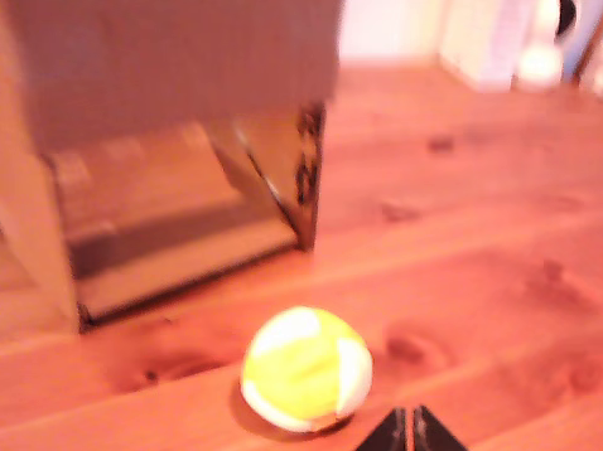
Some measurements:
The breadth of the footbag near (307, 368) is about 5.9 cm.
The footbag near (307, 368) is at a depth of 25.4 cm.
